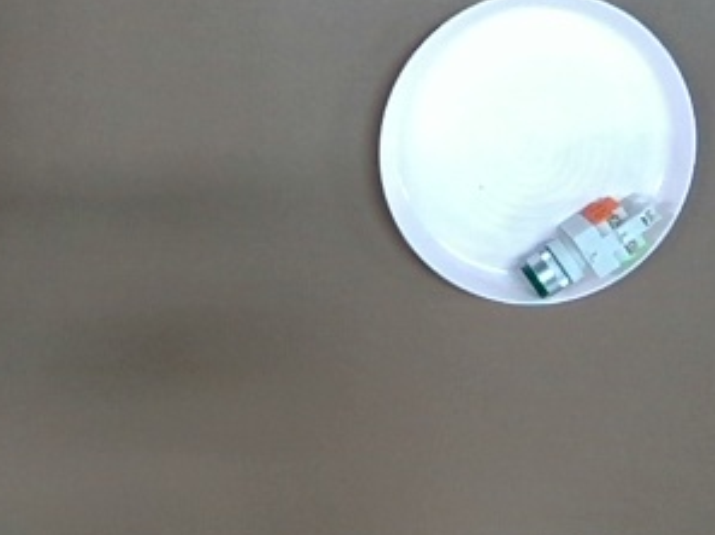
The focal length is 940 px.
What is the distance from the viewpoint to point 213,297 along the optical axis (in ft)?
1.926

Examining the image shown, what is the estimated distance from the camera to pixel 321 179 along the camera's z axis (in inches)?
22.49

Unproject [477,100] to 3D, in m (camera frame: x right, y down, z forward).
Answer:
(0.072, -0.101, 0.560)

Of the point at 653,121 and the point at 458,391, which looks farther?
the point at 458,391

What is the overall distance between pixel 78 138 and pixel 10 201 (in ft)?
0.194

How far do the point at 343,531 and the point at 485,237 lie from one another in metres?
0.218

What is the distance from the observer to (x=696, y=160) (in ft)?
1.882

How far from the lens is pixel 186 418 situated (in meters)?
0.606

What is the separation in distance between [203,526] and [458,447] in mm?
177

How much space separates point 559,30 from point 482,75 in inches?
2.06

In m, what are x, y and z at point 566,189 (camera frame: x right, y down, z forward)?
(0.128, -0.048, 0.575)

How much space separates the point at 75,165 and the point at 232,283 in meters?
0.121

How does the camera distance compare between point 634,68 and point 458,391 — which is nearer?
point 634,68

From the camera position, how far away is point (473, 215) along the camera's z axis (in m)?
0.577

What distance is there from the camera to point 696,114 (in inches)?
22.35

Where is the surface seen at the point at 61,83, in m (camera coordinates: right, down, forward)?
(-0.180, -0.112, 0.554)

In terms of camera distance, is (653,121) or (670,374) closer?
(653,121)

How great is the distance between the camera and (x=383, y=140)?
554mm

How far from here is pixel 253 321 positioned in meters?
0.592

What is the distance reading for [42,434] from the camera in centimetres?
60.7

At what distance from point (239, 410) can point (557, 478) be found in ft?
0.696
